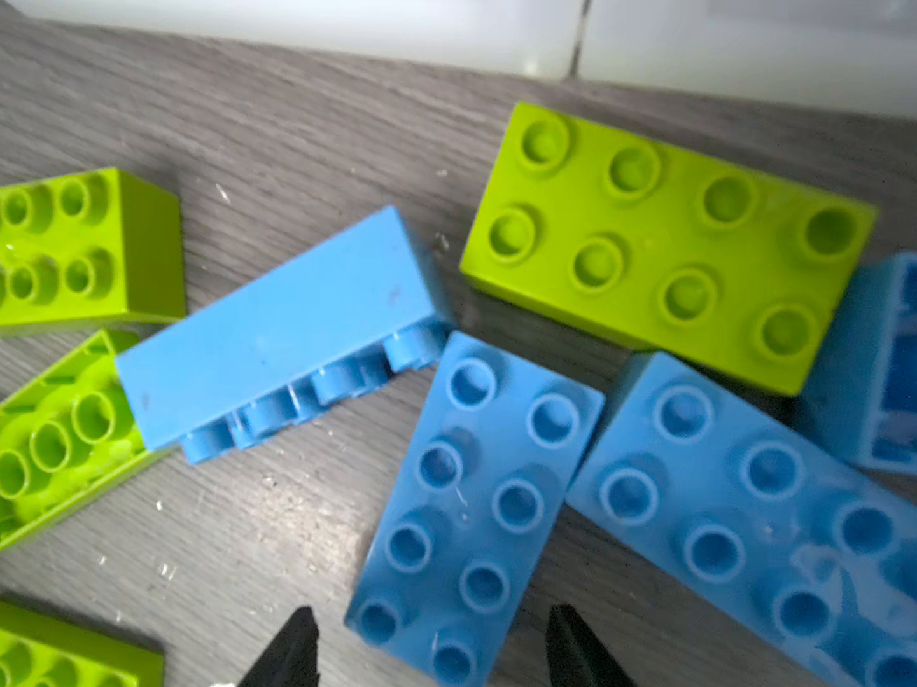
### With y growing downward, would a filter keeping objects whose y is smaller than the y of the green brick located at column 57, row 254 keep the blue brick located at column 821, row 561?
no

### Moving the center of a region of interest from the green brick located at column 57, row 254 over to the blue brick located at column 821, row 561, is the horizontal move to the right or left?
right

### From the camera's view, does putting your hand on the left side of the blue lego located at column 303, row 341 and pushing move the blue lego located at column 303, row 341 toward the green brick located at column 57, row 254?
no

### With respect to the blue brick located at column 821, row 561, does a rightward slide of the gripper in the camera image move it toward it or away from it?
toward it

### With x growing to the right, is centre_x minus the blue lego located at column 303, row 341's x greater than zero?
yes

